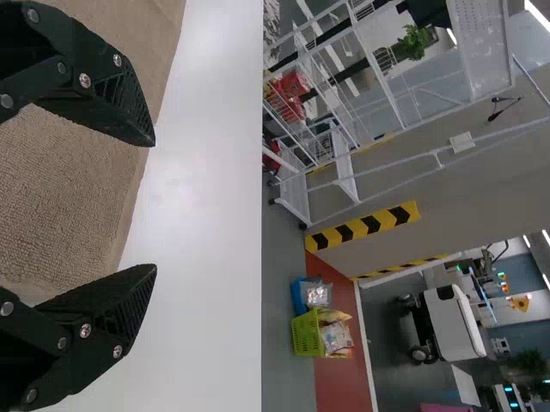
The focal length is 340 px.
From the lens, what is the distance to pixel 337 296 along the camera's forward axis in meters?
2.593

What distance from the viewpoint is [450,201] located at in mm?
1960

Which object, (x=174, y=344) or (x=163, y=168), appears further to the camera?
(x=163, y=168)

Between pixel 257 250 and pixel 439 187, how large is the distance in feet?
6.147

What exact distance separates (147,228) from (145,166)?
64 mm

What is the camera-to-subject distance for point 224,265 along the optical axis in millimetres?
373

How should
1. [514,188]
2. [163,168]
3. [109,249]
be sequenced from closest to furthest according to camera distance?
1. [109,249]
2. [163,168]
3. [514,188]

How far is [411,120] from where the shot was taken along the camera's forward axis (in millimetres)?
2332

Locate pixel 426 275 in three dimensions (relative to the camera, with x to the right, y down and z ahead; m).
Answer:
(2.418, 1.183, 5.521)

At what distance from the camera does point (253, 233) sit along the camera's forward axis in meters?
0.441

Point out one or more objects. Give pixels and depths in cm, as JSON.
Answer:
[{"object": "towel", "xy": [68, 188], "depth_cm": 25.3}]

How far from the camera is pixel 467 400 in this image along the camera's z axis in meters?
5.426

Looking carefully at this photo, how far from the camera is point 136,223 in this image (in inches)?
11.60

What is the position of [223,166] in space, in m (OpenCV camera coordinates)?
(-0.071, -0.049, 0.439)

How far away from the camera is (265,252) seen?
1.960m

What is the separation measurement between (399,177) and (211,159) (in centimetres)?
200.9

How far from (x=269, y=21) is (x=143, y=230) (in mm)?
3818

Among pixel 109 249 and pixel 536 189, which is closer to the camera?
pixel 109 249
